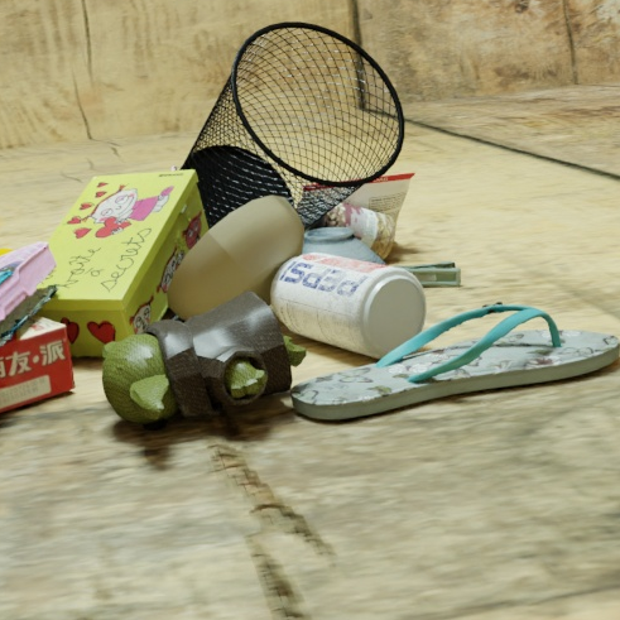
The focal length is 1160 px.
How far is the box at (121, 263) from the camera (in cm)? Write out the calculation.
Opposite edges: (158, 172), (74, 357)
True size: about 19.7 cm
Apparent size = sqrt((158 - 74)^2 + (357 - 172)^2) = 203 px
Distance from the camera = focal length * true size / apparent size = 1160 * 19.7 / 203 = 112.6 cm
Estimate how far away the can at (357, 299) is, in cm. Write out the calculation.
Opposite edges: (270, 291), (425, 319)
True size: about 13.7 cm
Apparent size = sqrt((425 - 270)^2 + (319 - 291)^2) = 158 px
Distance from the camera = focal length * true size / apparent size = 1160 * 13.7 / 158 = 100.6 cm
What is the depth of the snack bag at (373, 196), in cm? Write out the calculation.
Opposite edges: (342, 200), (397, 219)
True size: about 6.9 cm
Apparent size = sqrt((397 - 342)^2 + (219 - 200)^2) = 58 px
Distance from the camera = focal length * true size / apparent size = 1160 * 6.9 / 58 = 138.0 cm
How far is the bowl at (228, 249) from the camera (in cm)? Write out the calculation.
Opposite edges: (291, 203), (182, 318)
True size: about 14.9 cm
Apparent size = sqrt((291 - 182)^2 + (318 - 203)^2) = 158 px
Distance from the camera = focal length * true size / apparent size = 1160 * 14.9 / 158 = 109.4 cm
